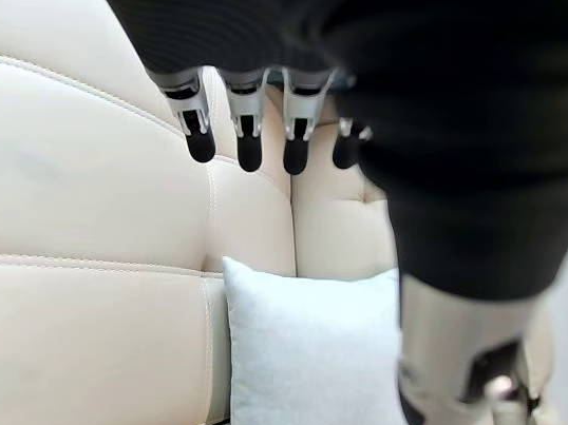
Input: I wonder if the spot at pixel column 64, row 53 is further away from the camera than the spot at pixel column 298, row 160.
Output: yes
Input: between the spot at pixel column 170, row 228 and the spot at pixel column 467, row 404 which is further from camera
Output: spot at pixel column 170, row 228
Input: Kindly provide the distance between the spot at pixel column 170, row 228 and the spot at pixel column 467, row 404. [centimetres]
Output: 43.0
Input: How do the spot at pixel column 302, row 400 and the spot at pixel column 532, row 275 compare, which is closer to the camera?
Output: spot at pixel column 532, row 275
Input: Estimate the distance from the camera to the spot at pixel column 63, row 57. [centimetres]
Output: 38.8
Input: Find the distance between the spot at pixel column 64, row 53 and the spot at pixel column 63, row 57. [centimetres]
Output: 0.6
